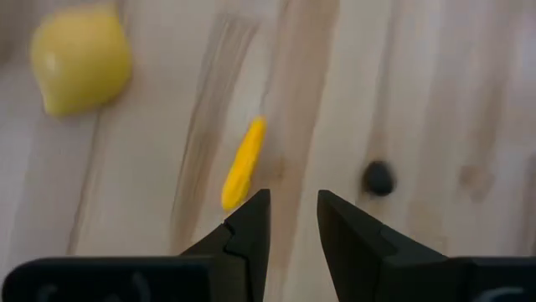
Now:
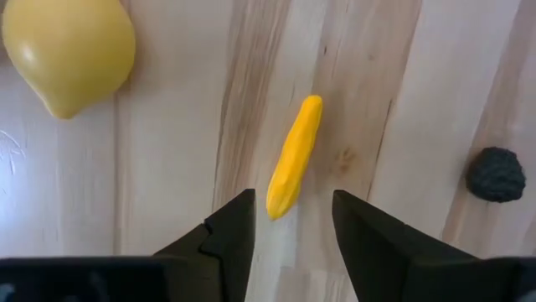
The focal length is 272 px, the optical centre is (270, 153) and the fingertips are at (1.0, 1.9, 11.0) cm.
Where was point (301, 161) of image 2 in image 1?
[250, 164]
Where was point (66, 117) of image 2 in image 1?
[57, 119]
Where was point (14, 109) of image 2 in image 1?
out of view
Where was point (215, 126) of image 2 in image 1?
[182, 137]
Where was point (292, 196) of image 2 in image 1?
[242, 192]
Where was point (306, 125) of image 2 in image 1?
[256, 137]
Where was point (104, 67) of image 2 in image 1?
[104, 81]
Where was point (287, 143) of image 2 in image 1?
[240, 151]
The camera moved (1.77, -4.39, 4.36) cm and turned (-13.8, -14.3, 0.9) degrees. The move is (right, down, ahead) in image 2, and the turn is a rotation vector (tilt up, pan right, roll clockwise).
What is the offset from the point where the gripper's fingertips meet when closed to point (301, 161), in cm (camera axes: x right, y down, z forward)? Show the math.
Same point in image 1: (250, 164)
Lens distortion: small
With the camera's turn undone = (250, 164) rotated by (13.8, 14.3, -0.9) degrees = (319, 97)
Disparity in y = 97 − 161 = -64 px
Pixels from centre = 97 − 153 = -56 px
Depth = (focal length × move down − pixels from centre × move ahead) / disparity = (272 × (-4.39) − (-56) × 4.36) / (-64) = (-1194.08 − (-244.16)) / (-64) = -949.92 / (-64) = 14.8 cm
Right of the camera = (x − centre x) × depth / focal length = (301 − 270) × 14.8 / 272 = 1.7 cm
Down from the camera = (y − centre y) × depth / focal length = (161 − 153) × 14.8 / 272 = 0.4 cm
Offset = (right, down, depth) − fingertips = (1.7, 0.4, 14.8) − (1.0, 1.9, 11.0) = (0.7, -1.5, 3.8) cm
Is that point where the fingertips would close? no
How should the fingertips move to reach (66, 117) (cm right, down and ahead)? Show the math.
Same point in image 1: (57, 119)
Lens distortion: small
With the camera's turn undone = (57, 119) rotated by (13.8, 14.3, -0.9) degrees = (141, 62)
Disparity in x = 141 − 66 = 75 px
Pixels from centre = 141 − 270 = -129 px
Depth = (focal length × move right − pixels from centre × move ahead) / disparity = (272 × 1.77 − (-129) × 4.36) / 75 = (481.44 − (-562.44)) / 75 = 1043.88 / 75 = 13.9 cm
Right of the camera ≈ -10.6 cm
Down from the camera ≈ -1.9 cm
Offset = (right, down, depth) − fingertips = (-10.6, -1.9, 13.9) − (1.0, 1.9, 11.0) = (-11.6, -3.8, 2.9) cm
Is that point where the fingertips would close? no
